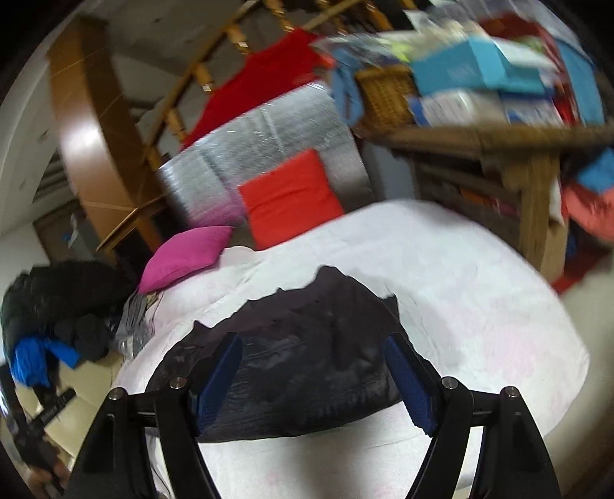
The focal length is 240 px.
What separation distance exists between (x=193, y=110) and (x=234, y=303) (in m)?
1.19

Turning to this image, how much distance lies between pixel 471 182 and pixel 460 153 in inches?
14.68

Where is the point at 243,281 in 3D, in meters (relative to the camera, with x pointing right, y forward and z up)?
(-0.225, 0.758, -0.038)

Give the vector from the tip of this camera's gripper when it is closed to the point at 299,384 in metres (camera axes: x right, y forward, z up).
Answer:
(-0.017, 0.140, -0.104)

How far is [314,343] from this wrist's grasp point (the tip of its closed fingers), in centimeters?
20.3

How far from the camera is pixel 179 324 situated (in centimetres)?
70.4

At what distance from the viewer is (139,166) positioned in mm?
946

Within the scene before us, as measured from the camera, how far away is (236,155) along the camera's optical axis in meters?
0.99

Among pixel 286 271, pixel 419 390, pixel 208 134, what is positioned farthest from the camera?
pixel 208 134

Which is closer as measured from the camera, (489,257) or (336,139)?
(489,257)

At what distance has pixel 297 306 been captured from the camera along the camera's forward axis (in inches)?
16.89

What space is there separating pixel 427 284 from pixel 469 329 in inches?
5.16

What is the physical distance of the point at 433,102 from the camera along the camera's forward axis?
39.6cm

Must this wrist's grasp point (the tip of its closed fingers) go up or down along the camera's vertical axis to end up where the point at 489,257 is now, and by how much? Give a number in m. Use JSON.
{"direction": "up", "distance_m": 0.062}

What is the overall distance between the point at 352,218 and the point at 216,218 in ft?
2.38

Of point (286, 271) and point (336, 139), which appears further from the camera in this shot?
point (336, 139)

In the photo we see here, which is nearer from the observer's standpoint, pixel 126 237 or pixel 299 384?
pixel 299 384

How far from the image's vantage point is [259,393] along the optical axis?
10.92 inches

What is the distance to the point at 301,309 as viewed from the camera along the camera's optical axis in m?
0.41

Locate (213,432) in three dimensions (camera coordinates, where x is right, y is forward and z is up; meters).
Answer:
(-0.150, 0.275, -0.246)

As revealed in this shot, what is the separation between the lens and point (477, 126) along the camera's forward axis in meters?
0.29

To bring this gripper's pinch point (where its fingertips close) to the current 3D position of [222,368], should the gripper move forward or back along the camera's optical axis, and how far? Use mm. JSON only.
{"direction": "back", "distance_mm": 41}

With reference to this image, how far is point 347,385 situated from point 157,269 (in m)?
0.81

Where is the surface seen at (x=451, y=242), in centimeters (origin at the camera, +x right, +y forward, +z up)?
(32.1, 47.3, 6.3)

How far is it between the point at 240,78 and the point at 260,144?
0.38 metres

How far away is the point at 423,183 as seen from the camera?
1.03 m

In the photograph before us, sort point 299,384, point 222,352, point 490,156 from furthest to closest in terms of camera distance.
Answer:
point 490,156
point 299,384
point 222,352
